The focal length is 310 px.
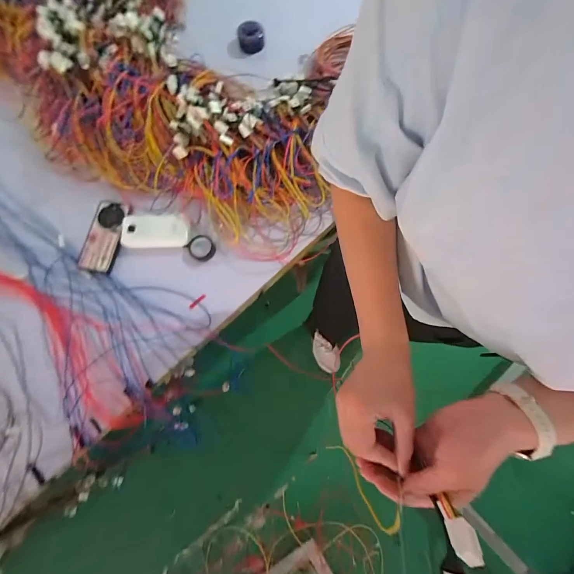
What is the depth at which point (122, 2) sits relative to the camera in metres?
0.67

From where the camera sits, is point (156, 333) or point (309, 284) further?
point (309, 284)

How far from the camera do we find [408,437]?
302mm

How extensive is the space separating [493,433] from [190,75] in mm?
827

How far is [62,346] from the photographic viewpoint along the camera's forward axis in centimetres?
62.6

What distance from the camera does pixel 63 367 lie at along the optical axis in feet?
2.01

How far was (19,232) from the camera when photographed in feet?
2.20

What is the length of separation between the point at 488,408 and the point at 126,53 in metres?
0.85

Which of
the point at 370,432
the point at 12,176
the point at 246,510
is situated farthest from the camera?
the point at 246,510

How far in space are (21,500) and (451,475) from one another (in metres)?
0.74

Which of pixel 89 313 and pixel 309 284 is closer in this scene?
pixel 89 313

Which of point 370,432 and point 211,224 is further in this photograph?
point 211,224

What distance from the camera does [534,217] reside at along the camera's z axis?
19.4 centimetres

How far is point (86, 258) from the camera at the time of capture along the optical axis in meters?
0.65

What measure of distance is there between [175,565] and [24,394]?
991mm

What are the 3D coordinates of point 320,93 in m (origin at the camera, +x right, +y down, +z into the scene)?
(0.074, -0.424, 0.671)

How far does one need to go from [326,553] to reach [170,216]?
1.25 m

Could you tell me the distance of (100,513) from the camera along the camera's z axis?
4.926ft

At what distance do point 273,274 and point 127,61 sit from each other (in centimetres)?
52.6

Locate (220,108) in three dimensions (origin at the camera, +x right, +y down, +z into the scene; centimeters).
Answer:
(-14.4, -38.6, 66.3)

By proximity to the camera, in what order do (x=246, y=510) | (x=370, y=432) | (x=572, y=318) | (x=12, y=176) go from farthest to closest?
(x=246, y=510) → (x=12, y=176) → (x=370, y=432) → (x=572, y=318)

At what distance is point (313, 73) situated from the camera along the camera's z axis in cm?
72.5

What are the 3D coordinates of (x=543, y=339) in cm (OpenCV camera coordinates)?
(20.6, 4.2, 24.5)
